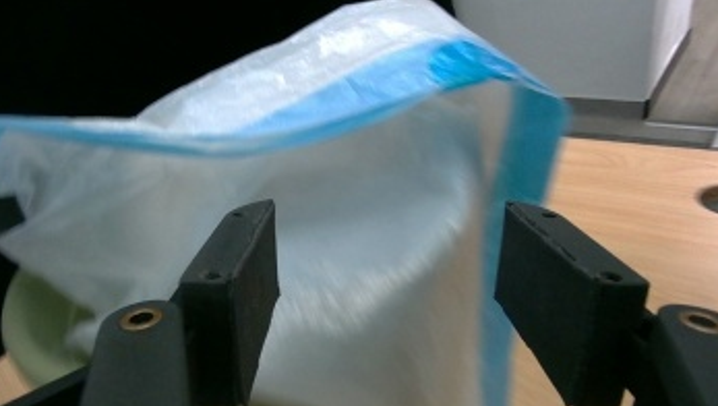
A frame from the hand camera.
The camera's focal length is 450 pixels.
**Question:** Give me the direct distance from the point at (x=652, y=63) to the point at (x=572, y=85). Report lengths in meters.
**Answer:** 0.267

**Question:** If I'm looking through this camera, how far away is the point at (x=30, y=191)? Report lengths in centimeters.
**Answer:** 17.3

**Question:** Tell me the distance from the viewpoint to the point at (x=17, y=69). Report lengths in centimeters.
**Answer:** 96.6

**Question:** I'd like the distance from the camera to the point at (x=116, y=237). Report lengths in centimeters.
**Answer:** 17.7

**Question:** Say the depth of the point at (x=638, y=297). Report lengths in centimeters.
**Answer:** 6.9

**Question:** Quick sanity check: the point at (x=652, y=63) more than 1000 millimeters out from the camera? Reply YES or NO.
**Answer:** YES

